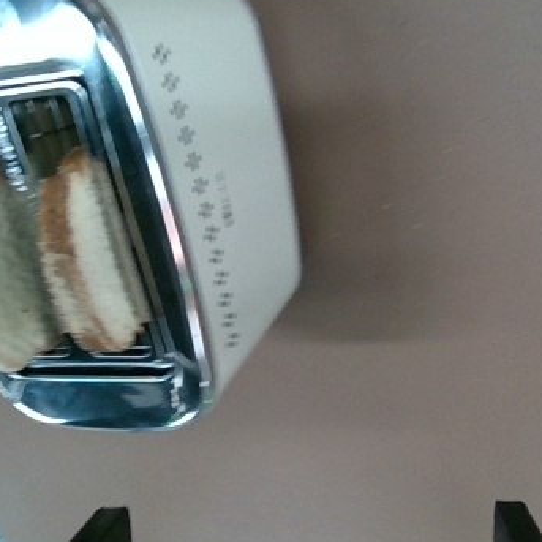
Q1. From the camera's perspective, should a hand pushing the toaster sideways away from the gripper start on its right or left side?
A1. right

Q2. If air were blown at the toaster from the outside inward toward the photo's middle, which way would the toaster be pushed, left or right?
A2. right

